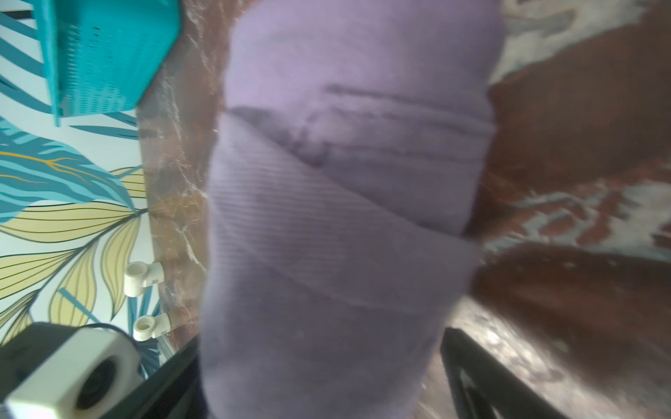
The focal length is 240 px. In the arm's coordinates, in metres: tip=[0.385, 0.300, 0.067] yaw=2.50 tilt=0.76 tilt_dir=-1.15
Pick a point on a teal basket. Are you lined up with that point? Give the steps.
Teal basket: at (106, 41)
Going straight down, the gripper lands at: (391, 294)
Gap right in the picture ≈ -0.299 m
Gap up in the picture ≈ 0.193 m
Picture right, in the arm's axes = (cos(yaw), sin(yaw)) = (cos(2.50), sin(2.50)) = (-0.801, 0.598)
Picture up, in the arm's axes = (-sin(yaw), cos(yaw)) = (-0.598, -0.801)
Move = gap right × picture right + gap up × picture up = -0.299 × (-0.801, 0.598) + 0.193 × (-0.598, -0.801) = (0.124, -0.333) m
Goal = tip + move = (0.385, 0.300) + (0.124, -0.333) = (0.509, -0.033) m
Distance to move = √(0.124² + (-0.333)²) = 0.355 m
Lined up (within 0.02 m)? 0.355 ≥ 0.02, so no
